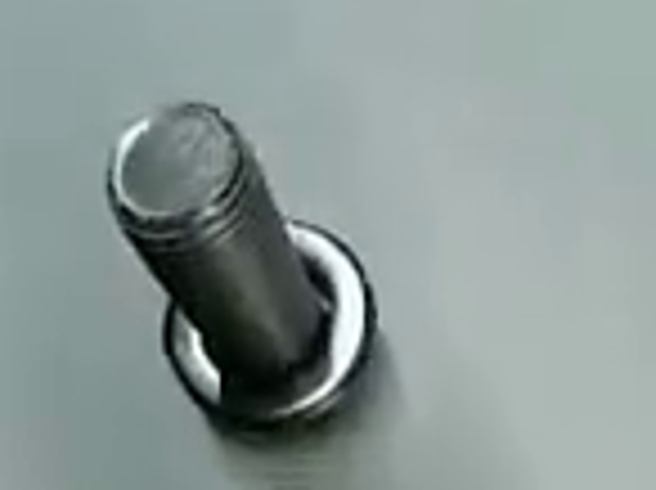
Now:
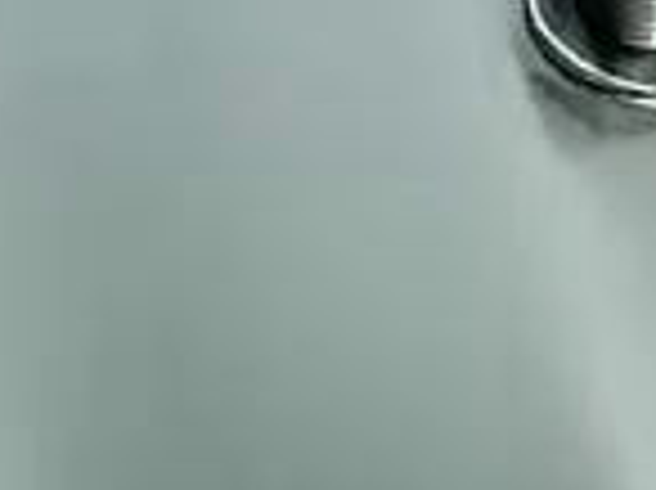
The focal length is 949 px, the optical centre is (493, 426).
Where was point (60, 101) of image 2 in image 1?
out of view
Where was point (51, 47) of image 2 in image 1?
out of view
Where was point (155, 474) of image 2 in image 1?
out of view
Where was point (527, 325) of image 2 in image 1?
out of view
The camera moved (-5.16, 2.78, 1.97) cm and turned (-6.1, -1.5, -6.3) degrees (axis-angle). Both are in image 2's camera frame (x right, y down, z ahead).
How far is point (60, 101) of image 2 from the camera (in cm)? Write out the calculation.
Match in image 1: out of view, so can't triangulate
Depth ≈ 14.7 cm
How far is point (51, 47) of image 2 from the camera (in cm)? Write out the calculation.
Match in image 1: out of view, so can't triangulate
Depth ≈ 15.0 cm
